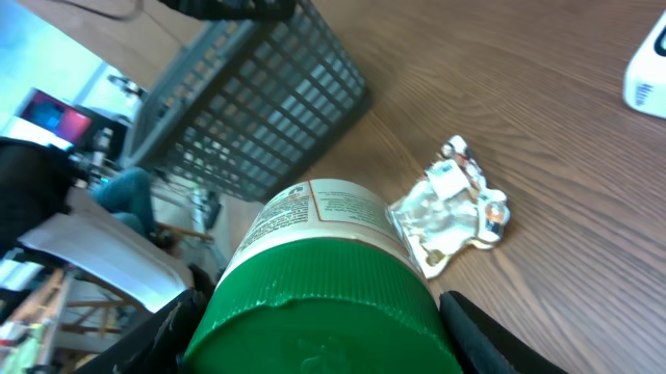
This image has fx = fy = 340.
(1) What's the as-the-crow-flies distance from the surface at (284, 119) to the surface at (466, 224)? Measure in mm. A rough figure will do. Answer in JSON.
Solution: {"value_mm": 353}
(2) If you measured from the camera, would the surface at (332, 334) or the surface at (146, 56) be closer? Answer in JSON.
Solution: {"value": "surface at (332, 334)"}
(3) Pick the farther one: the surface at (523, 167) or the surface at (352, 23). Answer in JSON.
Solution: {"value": "surface at (352, 23)"}
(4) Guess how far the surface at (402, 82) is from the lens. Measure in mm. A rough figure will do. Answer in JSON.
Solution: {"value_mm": 636}
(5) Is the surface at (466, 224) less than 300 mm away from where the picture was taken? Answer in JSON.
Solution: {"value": false}
